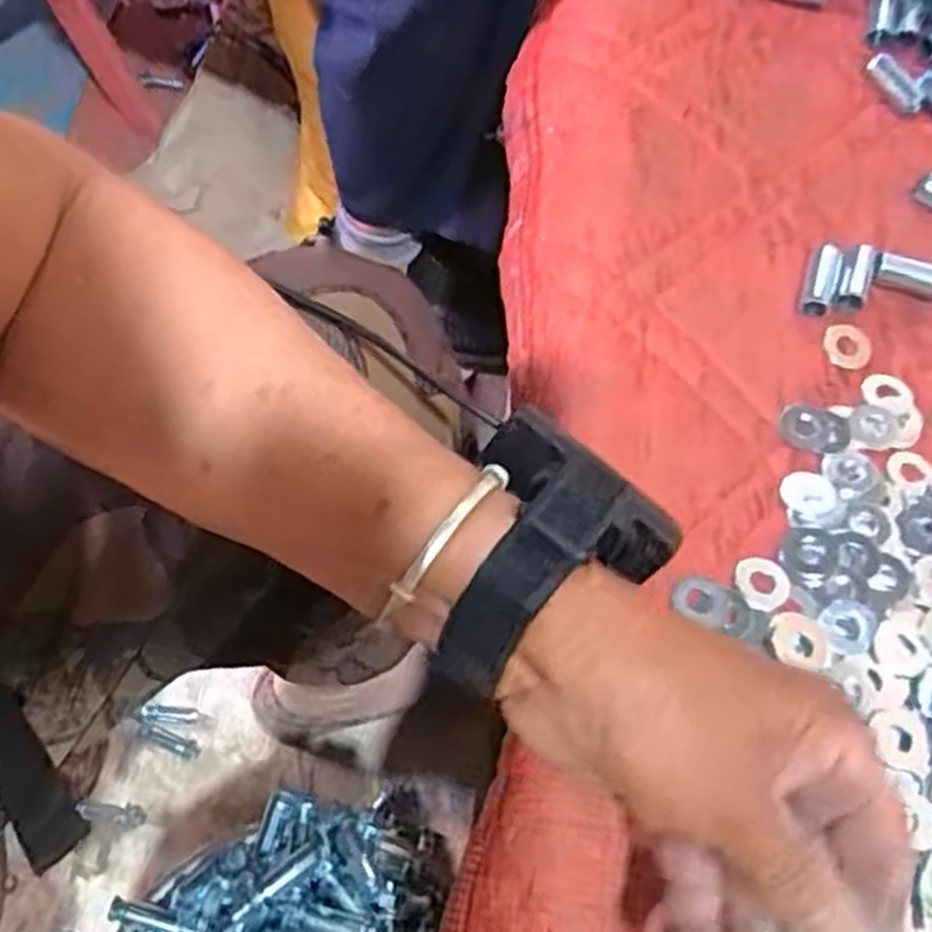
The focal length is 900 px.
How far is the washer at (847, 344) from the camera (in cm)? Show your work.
Edges: (821, 347), (872, 347)
Actual size ≈ 2.3 cm
Apparent size = 872 - 821 = 51 px
Depth = focal length · actual size / apparent size = 900 · 2.3 / 51 = 40.6 cm
